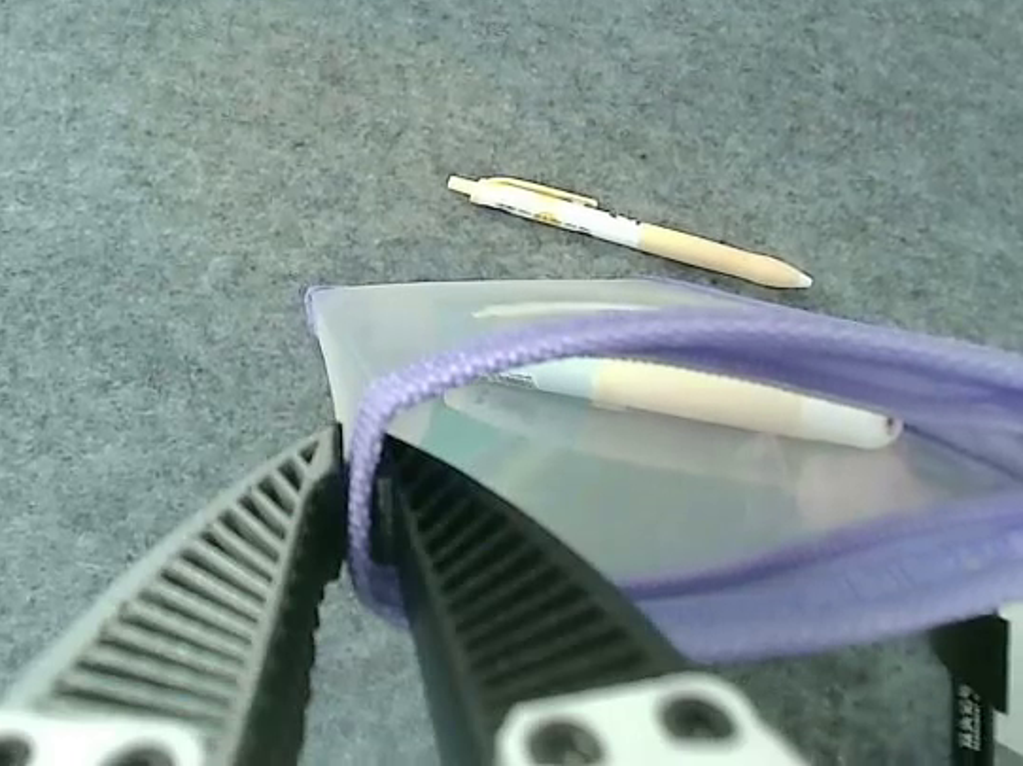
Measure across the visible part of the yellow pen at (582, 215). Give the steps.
Real size ≈ 14.4 cm
Edges: (451, 178), (811, 281)
Size in pixels = √((811 - 451)² + (281 - 178)²) = 374 px
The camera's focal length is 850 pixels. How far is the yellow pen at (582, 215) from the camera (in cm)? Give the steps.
Distance from the camera = focal length × real size / size in pixels = 850 × 14.4 / 374 = 32.7 cm
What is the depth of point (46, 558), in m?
0.273
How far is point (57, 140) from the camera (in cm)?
33.7
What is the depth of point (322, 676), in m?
0.265
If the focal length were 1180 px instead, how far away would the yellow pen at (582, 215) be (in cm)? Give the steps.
Distance from the camera = focal length × real size / size in pixels = 1180 × 14.4 / 374 = 45.4 cm
